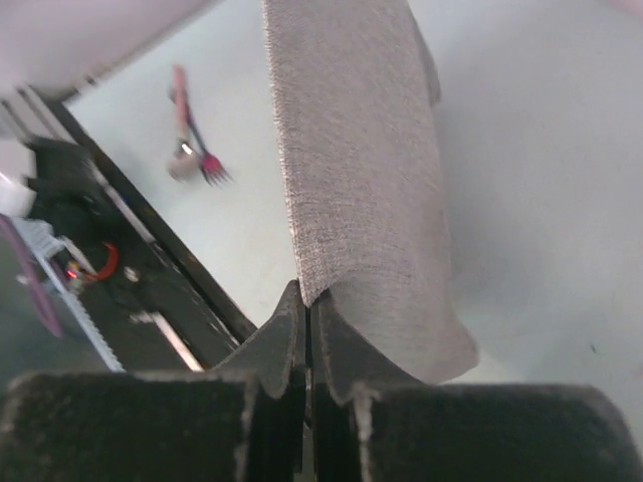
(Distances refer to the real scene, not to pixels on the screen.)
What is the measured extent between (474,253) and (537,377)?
148mm

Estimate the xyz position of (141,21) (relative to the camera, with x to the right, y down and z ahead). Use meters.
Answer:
(-0.314, -0.382, 0.742)

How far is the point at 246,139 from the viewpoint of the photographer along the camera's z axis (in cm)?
59.8

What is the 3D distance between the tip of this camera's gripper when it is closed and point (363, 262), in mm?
22

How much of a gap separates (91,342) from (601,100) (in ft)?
2.367

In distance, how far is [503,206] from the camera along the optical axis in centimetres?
53.6

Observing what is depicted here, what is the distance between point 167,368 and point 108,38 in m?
0.574

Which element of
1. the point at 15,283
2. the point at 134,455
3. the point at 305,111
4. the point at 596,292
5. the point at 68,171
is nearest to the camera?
the point at 134,455

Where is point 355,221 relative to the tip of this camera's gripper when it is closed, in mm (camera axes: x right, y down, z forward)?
(16, -24, 3)

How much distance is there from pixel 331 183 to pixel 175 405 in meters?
0.117

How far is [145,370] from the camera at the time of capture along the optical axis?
484mm

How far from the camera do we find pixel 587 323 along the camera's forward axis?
1.565 ft

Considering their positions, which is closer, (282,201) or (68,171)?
(68,171)

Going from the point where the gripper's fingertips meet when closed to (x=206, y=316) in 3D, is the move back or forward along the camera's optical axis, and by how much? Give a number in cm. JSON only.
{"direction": "forward", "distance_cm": 35.5}

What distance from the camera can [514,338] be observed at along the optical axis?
1.561ft

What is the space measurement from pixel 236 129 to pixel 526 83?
1.343ft

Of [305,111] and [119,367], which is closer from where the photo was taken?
[305,111]

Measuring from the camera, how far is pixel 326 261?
136 mm

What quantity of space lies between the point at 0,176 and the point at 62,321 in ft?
0.652

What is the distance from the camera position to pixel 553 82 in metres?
0.602

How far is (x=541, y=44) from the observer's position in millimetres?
629

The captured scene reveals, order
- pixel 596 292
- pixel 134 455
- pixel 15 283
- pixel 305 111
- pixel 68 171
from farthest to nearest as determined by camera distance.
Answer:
pixel 15 283, pixel 596 292, pixel 68 171, pixel 305 111, pixel 134 455

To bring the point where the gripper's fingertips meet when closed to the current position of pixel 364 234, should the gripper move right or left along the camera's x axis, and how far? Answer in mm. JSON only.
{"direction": "right", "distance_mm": 20}

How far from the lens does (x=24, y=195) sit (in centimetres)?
40.8

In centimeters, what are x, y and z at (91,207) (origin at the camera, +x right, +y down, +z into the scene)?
(-25.5, -3.7, 47.4)

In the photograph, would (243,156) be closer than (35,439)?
No

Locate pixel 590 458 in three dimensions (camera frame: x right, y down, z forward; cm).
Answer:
(1.9, 1.5, 3.0)
